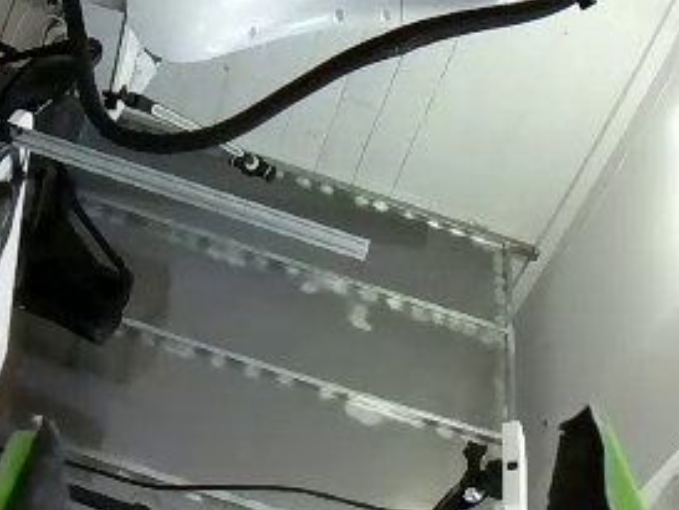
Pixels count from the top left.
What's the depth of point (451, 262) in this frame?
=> about 4.22 meters
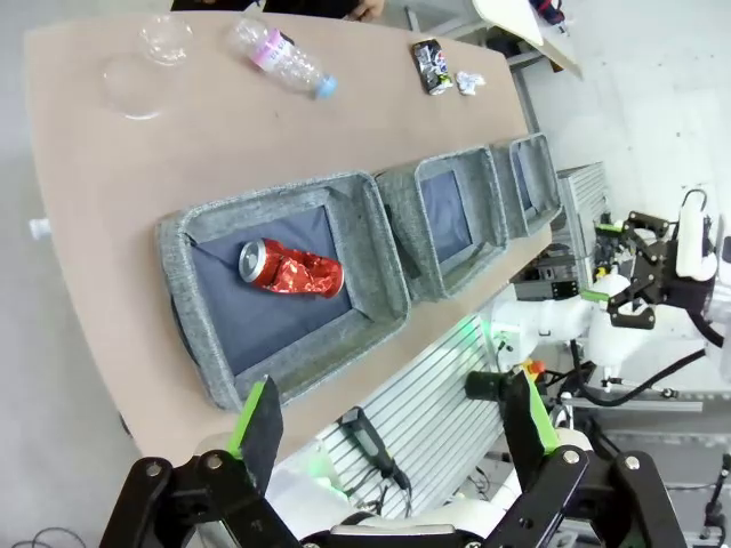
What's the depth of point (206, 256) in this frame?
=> about 0.44 meters
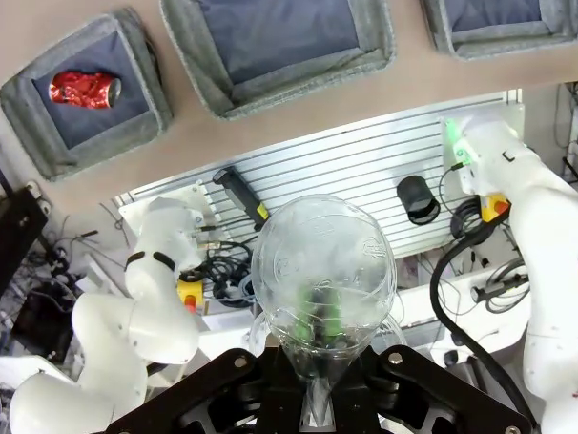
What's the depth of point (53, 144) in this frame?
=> about 0.56 meters
